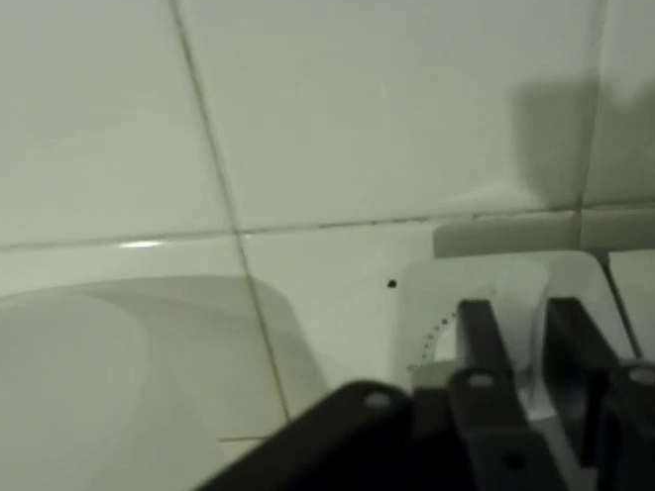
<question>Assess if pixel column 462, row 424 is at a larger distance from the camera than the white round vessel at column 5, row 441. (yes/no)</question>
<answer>no</answer>
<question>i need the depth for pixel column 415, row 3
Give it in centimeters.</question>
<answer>about 19.3 cm</answer>
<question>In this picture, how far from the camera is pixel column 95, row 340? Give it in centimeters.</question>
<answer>about 24.0 cm</answer>
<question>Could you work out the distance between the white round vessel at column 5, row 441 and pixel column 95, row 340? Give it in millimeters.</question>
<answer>about 40 mm</answer>
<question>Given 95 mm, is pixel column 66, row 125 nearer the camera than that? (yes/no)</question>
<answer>no</answer>
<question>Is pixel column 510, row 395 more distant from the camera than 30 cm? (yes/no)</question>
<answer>no</answer>
